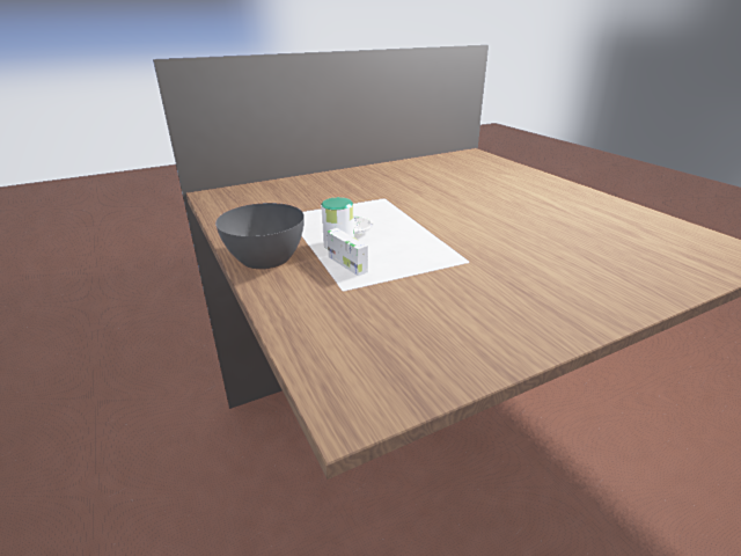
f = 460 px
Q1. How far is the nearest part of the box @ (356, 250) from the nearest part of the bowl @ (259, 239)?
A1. 5cm.

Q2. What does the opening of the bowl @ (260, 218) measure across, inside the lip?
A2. 19cm.

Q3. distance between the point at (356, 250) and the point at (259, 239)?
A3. 19cm.

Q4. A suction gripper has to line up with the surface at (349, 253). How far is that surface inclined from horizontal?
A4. 89°.

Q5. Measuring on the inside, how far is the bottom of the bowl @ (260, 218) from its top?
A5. 9cm.

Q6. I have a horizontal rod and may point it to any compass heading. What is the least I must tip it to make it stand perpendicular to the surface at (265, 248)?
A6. 16°.

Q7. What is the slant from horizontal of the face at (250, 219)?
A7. 73°.

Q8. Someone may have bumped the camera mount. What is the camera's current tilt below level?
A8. 30°.

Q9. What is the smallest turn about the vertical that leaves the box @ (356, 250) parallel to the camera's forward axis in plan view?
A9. 38°.

